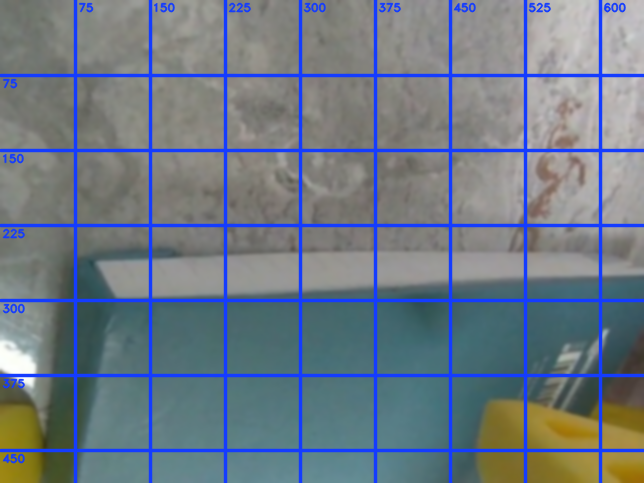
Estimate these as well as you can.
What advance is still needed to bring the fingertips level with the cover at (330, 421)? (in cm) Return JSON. {"result_cm": 0.9}
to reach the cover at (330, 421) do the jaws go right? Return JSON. {"result": true}
